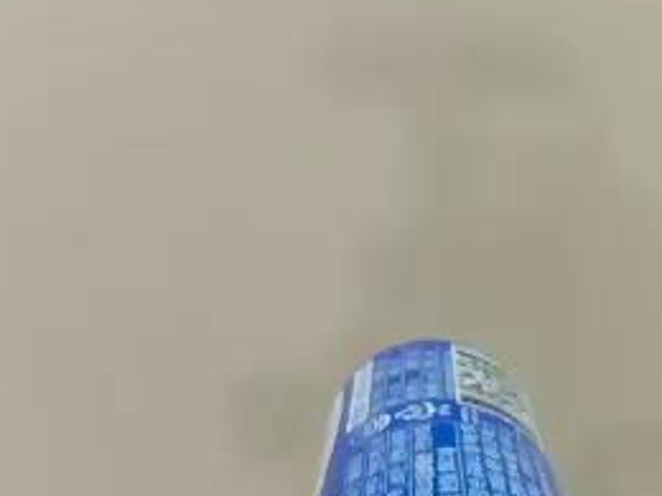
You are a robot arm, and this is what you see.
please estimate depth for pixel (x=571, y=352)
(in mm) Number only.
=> 307
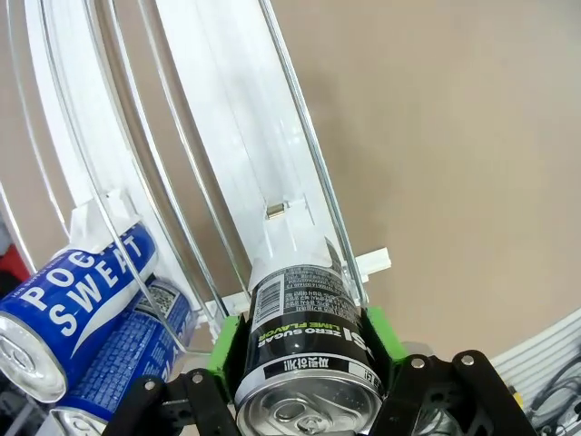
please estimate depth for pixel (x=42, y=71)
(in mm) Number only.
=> 178
